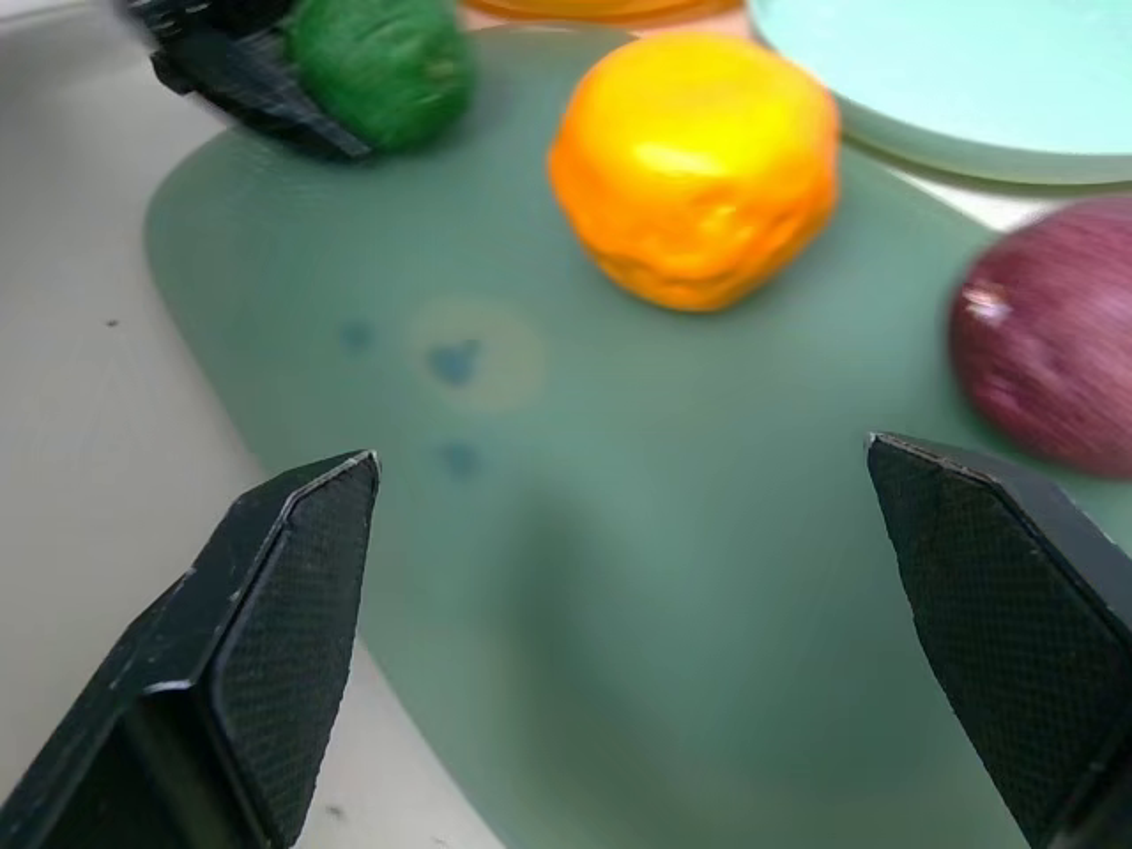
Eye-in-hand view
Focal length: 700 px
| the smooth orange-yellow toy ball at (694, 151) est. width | 0.067 m. |
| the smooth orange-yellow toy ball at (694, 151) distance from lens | 0.158 m. |
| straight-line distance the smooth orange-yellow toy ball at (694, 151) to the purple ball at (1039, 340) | 0.081 m. |
